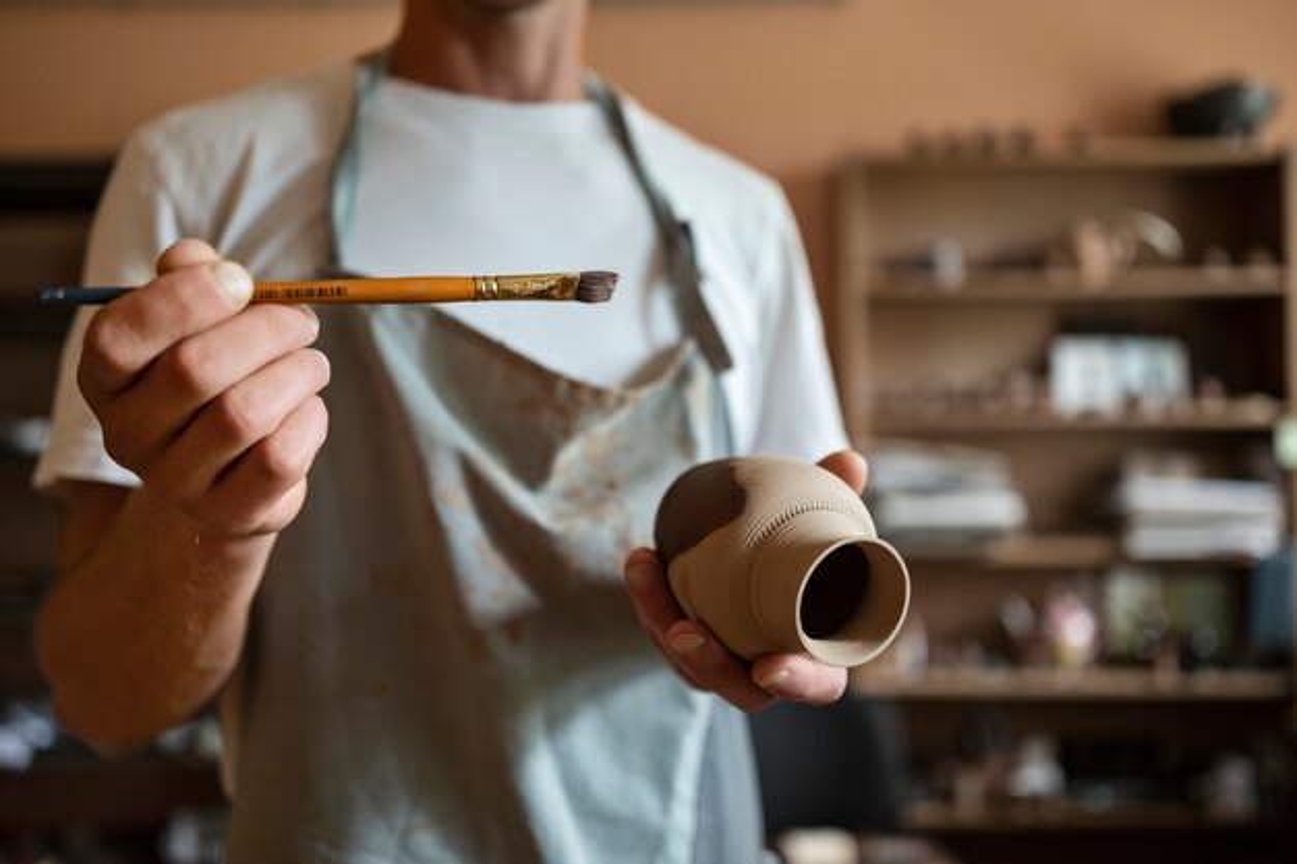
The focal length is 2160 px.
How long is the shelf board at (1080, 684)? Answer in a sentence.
The estimate for the length of the shelf board at (1080, 684) is 0.67 meters.
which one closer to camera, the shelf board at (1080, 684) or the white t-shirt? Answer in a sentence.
The shelf board at (1080, 684) and the white t-shirt differ in depth, and the closer of them is the white t-shirt.
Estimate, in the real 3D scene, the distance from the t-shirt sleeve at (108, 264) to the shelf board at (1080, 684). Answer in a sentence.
Taking depth into account, the t-shirt sleeve at (108, 264) and the shelf board at (1080, 684) are 2.33 meters apart.
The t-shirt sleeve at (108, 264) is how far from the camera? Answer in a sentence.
Measured from the camera, the t-shirt sleeve at (108, 264) is 1.21 meters away.
